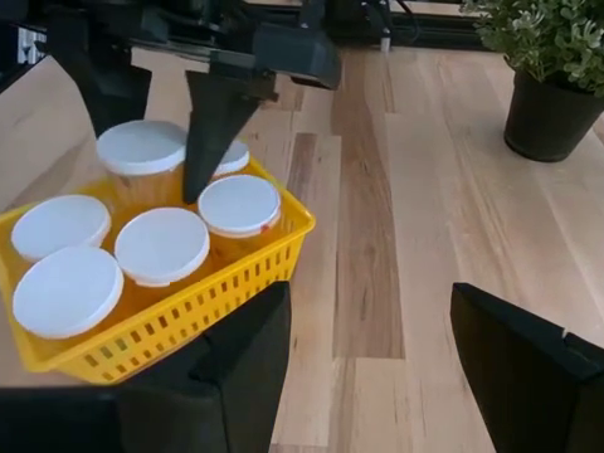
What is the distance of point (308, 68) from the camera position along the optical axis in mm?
183

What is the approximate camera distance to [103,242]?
238 millimetres

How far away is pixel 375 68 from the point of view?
1.634 feet

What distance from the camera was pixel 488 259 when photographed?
0.29 metres

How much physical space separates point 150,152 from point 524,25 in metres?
0.26

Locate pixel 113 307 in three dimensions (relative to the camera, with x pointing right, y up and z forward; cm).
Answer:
(-8.9, -3.9, 20.3)

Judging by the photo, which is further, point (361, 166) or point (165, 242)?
point (361, 166)

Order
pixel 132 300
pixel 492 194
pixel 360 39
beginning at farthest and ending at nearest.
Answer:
pixel 360 39 → pixel 492 194 → pixel 132 300

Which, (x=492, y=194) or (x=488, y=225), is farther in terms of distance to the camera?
(x=492, y=194)

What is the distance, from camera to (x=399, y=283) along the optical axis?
0.902 feet

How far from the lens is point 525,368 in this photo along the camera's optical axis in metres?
0.07

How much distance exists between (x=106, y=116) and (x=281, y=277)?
134 millimetres

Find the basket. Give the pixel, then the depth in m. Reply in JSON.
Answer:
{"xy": [181, 320], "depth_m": 0.216}

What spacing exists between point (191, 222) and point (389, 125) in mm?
258

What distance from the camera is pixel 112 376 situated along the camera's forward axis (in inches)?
8.37

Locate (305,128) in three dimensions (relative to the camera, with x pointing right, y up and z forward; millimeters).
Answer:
(4, 96, 406)

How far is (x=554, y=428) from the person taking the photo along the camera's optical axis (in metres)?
0.06
